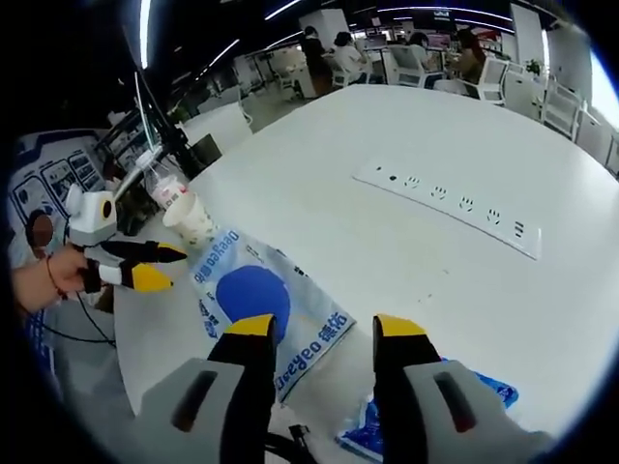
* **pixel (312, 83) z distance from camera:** 289 cm
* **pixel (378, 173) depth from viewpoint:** 30 cm
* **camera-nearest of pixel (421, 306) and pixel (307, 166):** pixel (421, 306)
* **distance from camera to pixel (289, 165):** 38 cm
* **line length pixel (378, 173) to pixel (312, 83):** 351 cm
